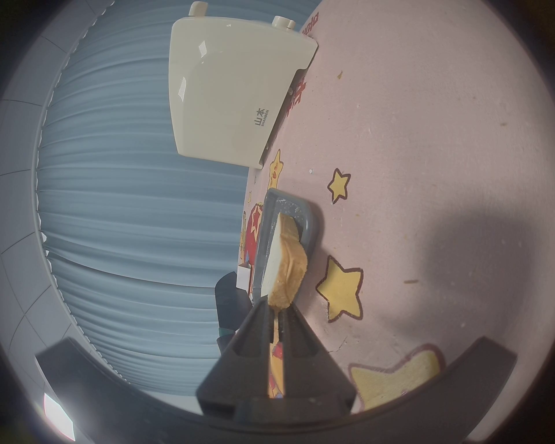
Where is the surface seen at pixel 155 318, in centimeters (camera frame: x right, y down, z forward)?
(-109.8, 87.6, 97.4)

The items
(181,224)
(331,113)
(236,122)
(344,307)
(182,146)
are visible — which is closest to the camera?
(344,307)

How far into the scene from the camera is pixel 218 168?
2.813ft

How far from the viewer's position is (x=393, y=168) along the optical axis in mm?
50

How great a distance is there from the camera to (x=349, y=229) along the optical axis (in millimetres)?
72

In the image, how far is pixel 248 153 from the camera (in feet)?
0.795

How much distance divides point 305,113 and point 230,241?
1.006 m

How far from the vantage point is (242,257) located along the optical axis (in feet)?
1.357

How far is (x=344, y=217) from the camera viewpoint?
0.249 ft

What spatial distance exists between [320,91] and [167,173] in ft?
3.254

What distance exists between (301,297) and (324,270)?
0.036 metres

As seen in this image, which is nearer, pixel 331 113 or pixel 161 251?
pixel 331 113

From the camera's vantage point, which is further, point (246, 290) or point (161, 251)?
point (161, 251)

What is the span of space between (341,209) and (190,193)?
971 mm

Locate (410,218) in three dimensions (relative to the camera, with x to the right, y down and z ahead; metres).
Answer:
(0.048, -0.001, 0.043)

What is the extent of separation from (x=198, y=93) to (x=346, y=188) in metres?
0.213

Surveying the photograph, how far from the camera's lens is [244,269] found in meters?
0.281

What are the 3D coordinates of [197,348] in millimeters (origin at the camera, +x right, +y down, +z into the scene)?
(-877, 1395, 1212)

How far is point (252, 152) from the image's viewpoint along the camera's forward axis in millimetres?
242

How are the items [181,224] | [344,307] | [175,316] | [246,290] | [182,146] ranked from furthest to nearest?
[175,316]
[181,224]
[246,290]
[182,146]
[344,307]

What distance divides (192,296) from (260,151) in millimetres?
1227

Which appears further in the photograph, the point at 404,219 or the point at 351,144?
the point at 351,144

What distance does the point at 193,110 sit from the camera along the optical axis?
0.162 meters
